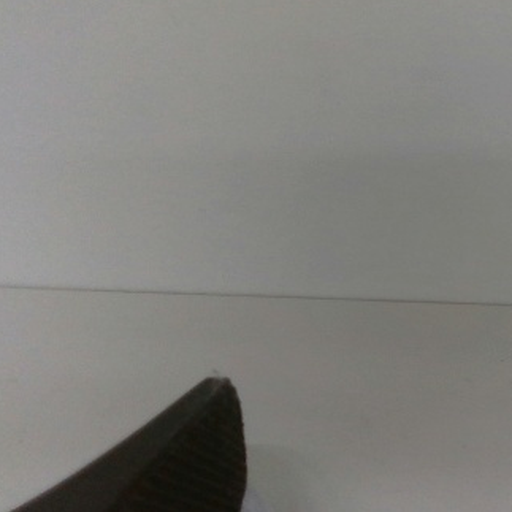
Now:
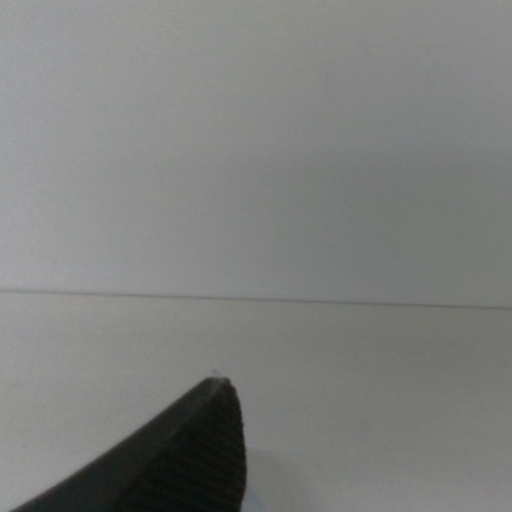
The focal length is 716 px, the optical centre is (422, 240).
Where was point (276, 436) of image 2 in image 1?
[275, 433]
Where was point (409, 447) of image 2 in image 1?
[408, 444]
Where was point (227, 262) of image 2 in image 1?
[225, 258]
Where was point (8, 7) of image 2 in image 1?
[4, 1]
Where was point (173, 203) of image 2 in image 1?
[171, 199]
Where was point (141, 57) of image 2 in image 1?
[138, 52]
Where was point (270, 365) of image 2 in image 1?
[268, 361]
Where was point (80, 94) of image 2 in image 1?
[76, 89]
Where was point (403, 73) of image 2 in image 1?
[402, 69]
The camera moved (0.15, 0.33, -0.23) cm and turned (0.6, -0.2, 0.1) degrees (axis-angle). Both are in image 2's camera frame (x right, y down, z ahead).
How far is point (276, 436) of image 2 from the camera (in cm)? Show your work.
In image 1: (275, 433)
Lens distortion: small
With the camera's turn undone = (275, 433) rotated by (-0.6, 0.2, -0.1) degrees = (278, 441)
Disparity in y = 441 − 436 = 5 px, too small to triangulate
Depth by eye ≈ 61.1 cm
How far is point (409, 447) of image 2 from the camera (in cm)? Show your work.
In image 1: (408, 444)
Lens distortion: small
With the camera's turn undone = (408, 444) rotated by (-0.6, 0.2, -0.1) degrees = (411, 452)
Disparity in y = 452 − 447 = 5 px, too small to triangulate
Depth by eye ≈ 59.0 cm
